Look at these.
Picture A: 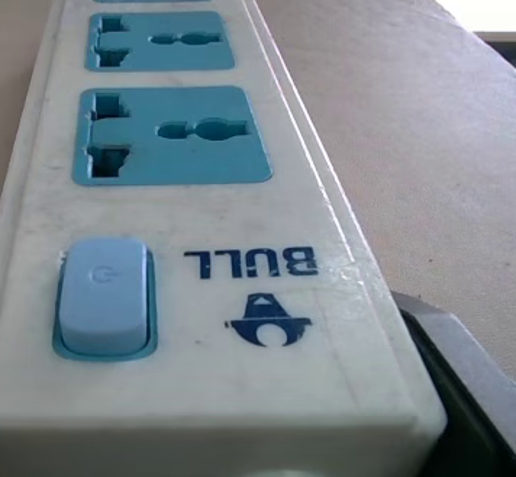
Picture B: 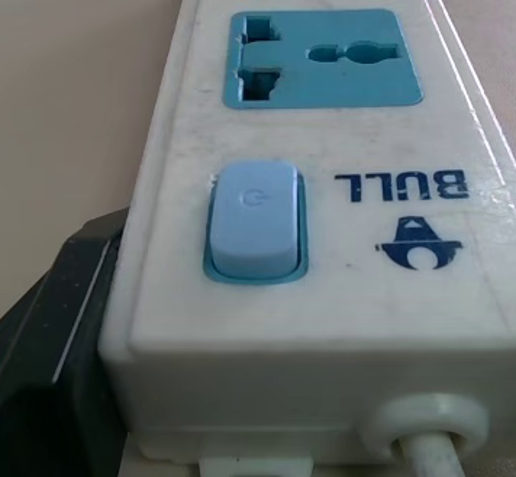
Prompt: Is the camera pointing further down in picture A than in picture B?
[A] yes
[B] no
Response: B

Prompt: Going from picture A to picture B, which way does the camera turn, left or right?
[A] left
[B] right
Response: A

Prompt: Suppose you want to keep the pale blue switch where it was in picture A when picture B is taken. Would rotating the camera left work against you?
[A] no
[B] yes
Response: B

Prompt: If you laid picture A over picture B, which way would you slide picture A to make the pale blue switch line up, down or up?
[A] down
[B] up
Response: B

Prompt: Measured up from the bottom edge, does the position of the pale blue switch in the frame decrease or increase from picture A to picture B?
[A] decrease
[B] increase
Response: B

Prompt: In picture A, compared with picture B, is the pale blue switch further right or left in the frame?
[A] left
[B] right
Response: A

